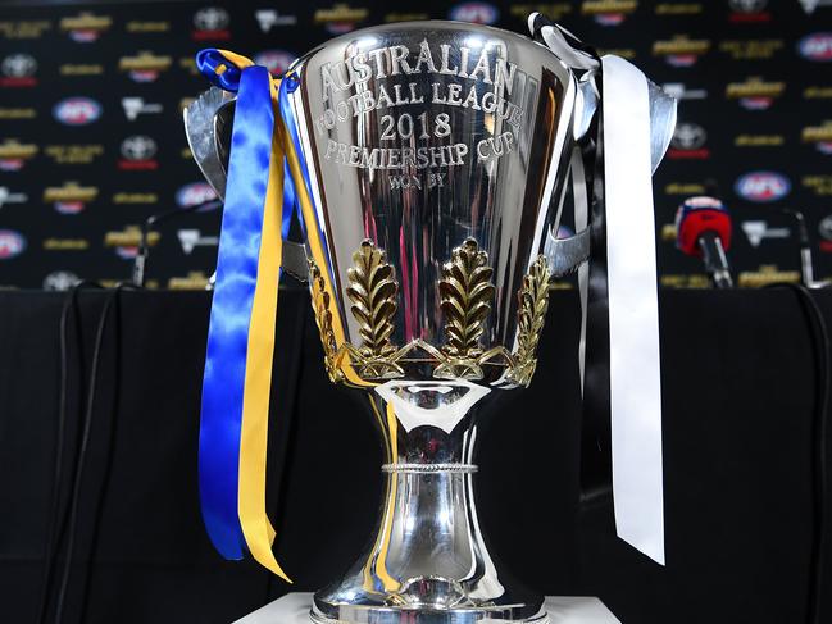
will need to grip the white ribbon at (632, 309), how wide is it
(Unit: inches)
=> About 1.5 in.
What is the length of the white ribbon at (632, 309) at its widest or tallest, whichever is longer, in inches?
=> About 16.5 in.
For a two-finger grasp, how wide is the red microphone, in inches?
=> About 2.8 in.
